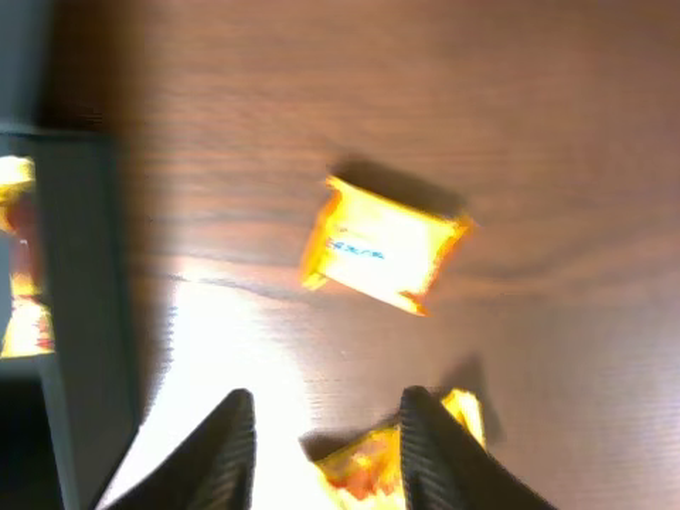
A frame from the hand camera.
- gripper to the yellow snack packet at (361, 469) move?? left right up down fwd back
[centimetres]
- Move the gripper 2.3 centimeters to the right, 16.0 centimeters down and 12.4 centimeters forward.
